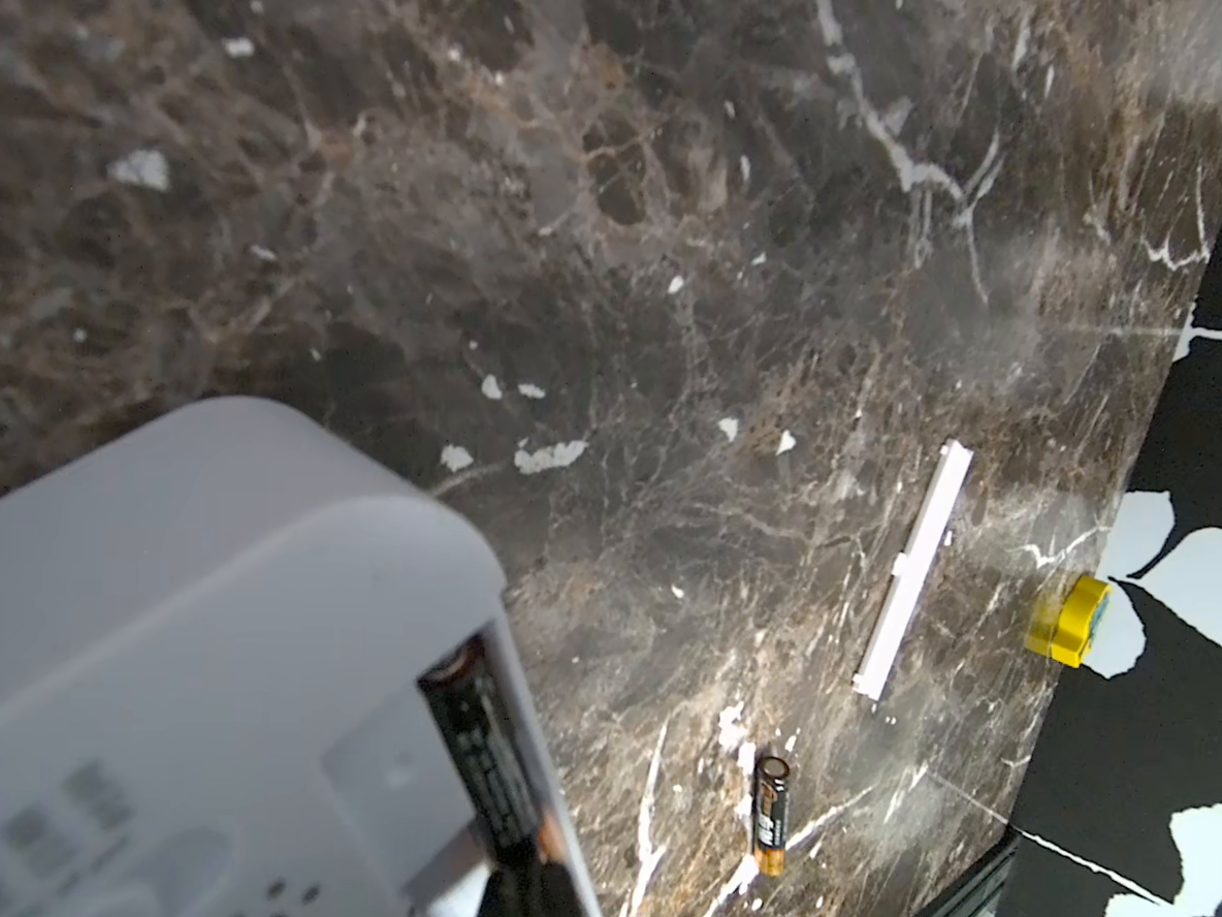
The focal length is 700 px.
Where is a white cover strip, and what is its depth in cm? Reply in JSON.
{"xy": [915, 572], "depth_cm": 26.9}
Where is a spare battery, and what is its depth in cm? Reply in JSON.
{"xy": [772, 815], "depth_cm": 23.1}
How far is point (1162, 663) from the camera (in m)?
0.53
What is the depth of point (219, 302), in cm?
9.2
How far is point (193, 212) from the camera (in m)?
0.09
